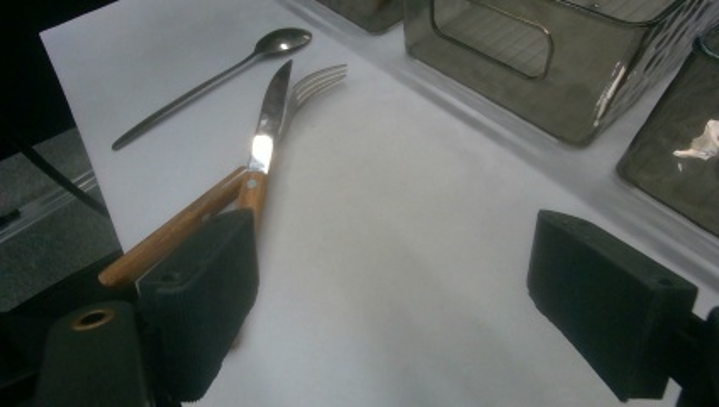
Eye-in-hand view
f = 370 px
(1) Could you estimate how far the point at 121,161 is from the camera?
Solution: around 26.4 cm
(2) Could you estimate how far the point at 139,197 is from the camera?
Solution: around 24.2 cm
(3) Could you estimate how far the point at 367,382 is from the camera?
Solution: around 16.0 cm
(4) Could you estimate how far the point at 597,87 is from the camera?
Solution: around 17.7 cm
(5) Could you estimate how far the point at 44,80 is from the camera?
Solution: around 105.6 cm
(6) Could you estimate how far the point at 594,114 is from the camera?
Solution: around 19.1 cm
